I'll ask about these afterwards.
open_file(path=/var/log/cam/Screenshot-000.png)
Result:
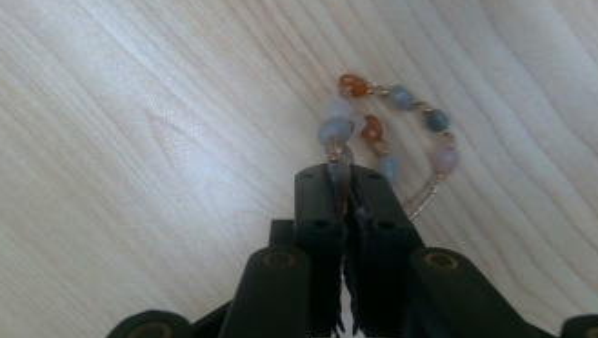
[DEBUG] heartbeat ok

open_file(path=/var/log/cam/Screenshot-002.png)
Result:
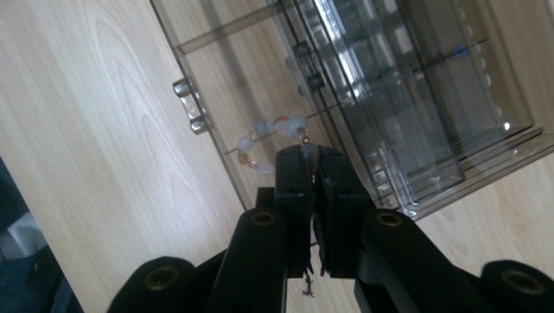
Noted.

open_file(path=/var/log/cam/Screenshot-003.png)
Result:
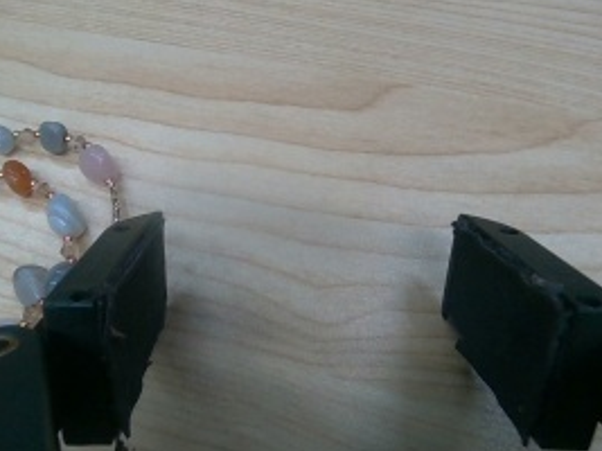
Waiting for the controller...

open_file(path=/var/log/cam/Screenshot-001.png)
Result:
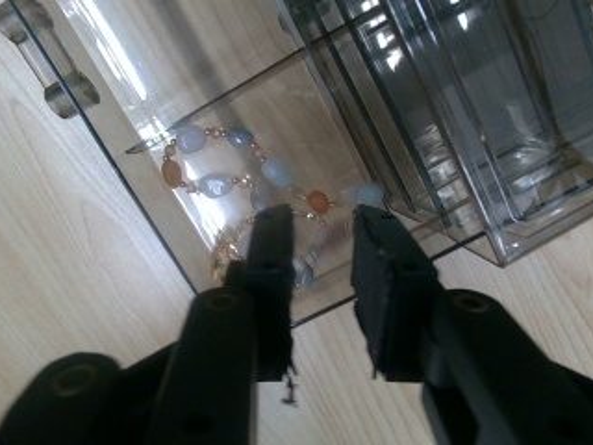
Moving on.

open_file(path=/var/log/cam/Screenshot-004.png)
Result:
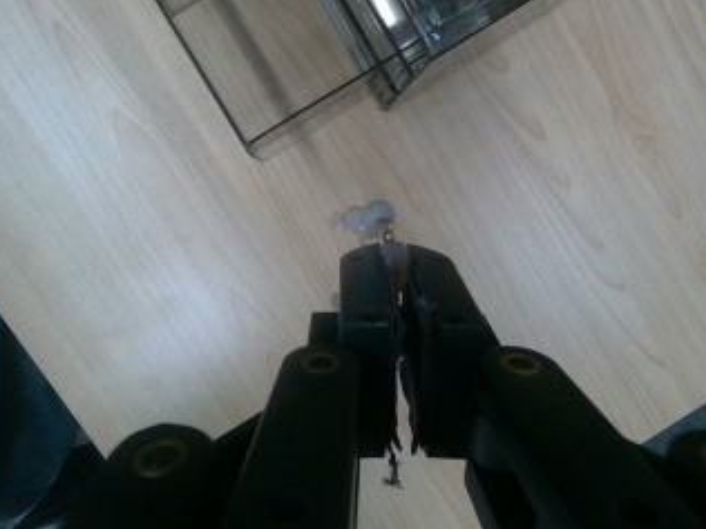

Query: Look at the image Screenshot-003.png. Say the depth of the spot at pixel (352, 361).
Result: 10.3 cm
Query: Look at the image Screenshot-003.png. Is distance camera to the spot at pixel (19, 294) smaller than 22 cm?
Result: yes
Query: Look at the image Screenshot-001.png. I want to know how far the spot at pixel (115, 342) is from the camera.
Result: 22.4 cm
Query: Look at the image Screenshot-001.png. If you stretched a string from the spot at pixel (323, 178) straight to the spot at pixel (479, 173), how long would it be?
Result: 10.2 cm
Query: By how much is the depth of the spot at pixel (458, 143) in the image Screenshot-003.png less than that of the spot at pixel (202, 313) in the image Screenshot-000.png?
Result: 2.3 cm
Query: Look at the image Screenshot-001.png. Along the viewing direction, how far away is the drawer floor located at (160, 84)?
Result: 19.5 cm
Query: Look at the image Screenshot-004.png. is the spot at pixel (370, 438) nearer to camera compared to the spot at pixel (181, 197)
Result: yes
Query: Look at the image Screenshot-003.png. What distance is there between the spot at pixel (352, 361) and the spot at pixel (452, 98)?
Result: 8.3 cm
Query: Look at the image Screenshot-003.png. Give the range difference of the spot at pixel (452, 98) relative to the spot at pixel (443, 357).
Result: 3.8 cm
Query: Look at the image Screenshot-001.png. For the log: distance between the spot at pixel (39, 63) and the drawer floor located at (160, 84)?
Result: 8.3 cm
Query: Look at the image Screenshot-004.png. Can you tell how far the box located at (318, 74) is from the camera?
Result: 29.4 cm
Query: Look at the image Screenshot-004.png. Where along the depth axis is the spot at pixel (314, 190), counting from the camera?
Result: 30.4 cm
